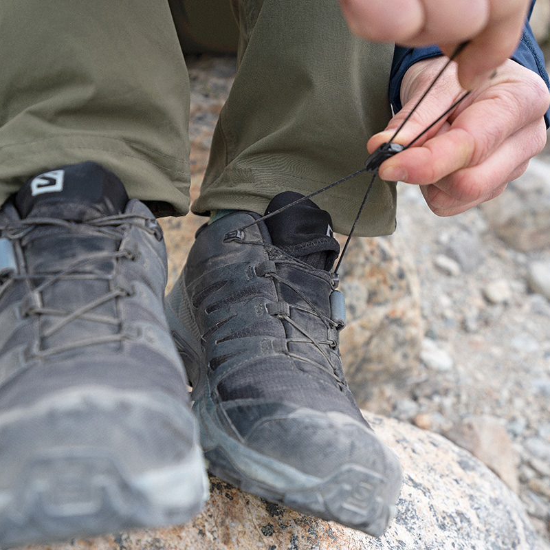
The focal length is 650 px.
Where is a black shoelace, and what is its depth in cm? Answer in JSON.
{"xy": [375, 161], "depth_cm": 39.0}
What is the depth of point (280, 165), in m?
0.478
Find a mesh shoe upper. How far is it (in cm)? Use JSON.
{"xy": [77, 319], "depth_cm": 33.1}
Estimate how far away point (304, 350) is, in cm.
40.2
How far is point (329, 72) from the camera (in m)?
0.458
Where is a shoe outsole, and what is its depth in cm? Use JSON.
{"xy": [275, 475], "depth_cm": 33.3}
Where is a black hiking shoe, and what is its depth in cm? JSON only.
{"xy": [278, 368], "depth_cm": 38.0}
